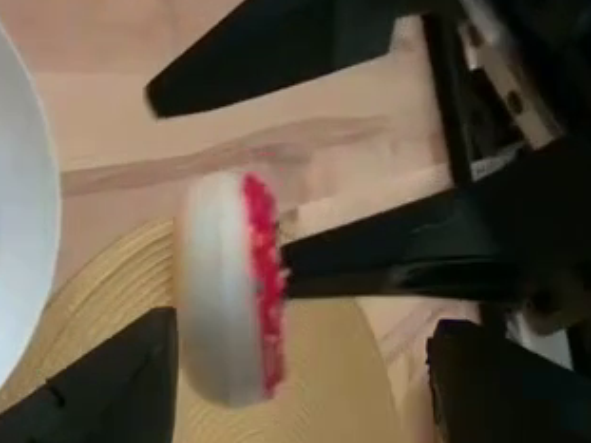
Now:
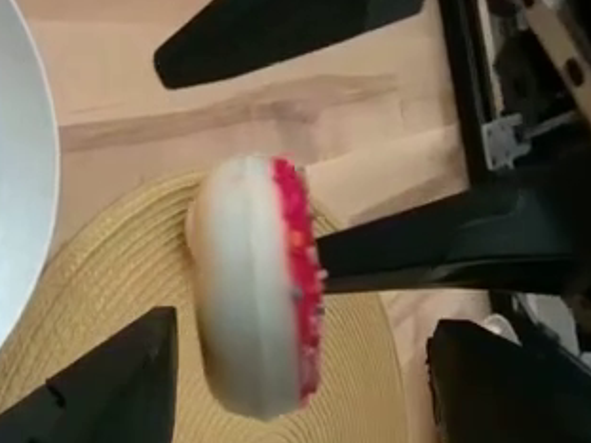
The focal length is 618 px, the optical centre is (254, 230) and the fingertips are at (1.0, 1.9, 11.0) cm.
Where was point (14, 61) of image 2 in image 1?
[18, 111]
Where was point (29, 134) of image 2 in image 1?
[31, 177]
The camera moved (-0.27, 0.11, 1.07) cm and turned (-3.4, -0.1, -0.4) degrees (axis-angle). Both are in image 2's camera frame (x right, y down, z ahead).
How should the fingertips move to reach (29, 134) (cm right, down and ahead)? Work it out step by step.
Same point in image 1: (31, 177)
Lens distortion: small
With the camera's turn undone = (31, 177) rotated by (3.4, 0.1, 0.4) degrees = (31, 138)
Parallax in y = 138 - 134 = 4 px, too small to triangulate
Depth by eye ≈ 22.4 cm
Right of the camera = (x - centre x) * depth / focal length = (29 - 254) * 22.4 / 618 = -8.2 cm
Down from the camera = (y - centre y) * depth / focal length = (134 - 230) * 22.4 / 618 = -3.5 cm
Offset = (right, down, depth) - fingertips = (-8.2, -3.5, 22.4) - (1.0, 1.9, 11.0) = (-9.2, -5.4, 11.4) cm
Is that point where the fingertips would close? no
